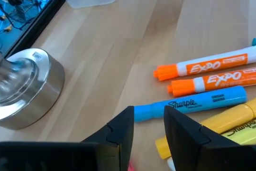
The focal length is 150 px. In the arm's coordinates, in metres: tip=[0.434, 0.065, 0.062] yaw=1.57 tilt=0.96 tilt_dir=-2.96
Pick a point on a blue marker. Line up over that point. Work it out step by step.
Blue marker: pixel (190, 103)
Going straight down, the gripper lands at: (160, 136)
Error right in the picture ≈ 0.035 m
Error up in the picture ≈ 0.029 m
Picture right, in the arm's axes = (cos(yaw), sin(yaw)) = (cos(1.57), sin(1.57)) = (0.001, 1.000)
Picture up, in the arm's axes = (-sin(yaw), cos(yaw)) = (-1.000, 0.001)
Move = error right × picture right + error up × picture up = 0.035 × (0.001, 1.000) + 0.029 × (-1.000, 0.001) = (-0.029, 0.035) m
Goal = tip + move = (0.434, 0.065) + (-0.029, 0.035) = (0.405, 0.100) m
Distance to move = √((-0.029)² + 0.035²) = 0.045 m
Lined up to begin with (within 0.02 m)? 0.045 ≥ 0.02, so no
